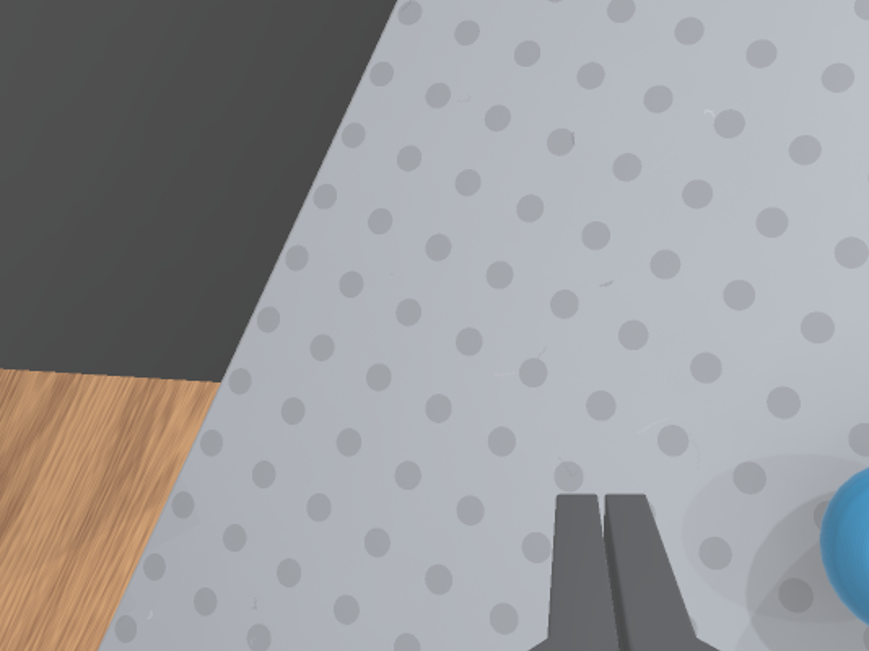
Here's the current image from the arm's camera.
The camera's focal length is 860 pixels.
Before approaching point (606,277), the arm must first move 12 millimeters right and 4 millimeters up.
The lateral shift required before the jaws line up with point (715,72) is 43 millimeters right.
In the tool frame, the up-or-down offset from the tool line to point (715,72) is 62 millimeters up.
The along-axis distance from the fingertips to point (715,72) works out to 149 millimeters.
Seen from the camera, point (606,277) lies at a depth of 255 millimeters.
